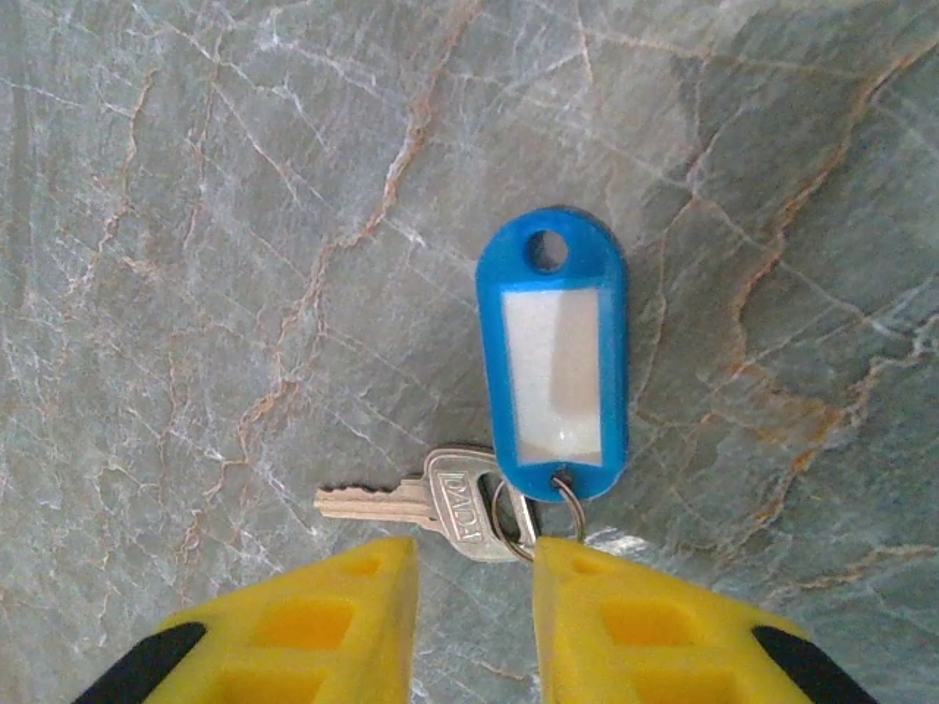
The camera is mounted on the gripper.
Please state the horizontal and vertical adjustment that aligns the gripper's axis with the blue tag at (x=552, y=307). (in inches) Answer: right: 0.4 inches and up: 1.6 inches
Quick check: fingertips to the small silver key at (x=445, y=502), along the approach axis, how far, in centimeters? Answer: approximately 1.7 centimeters
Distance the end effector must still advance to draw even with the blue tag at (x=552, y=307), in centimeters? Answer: approximately 1.1 centimeters
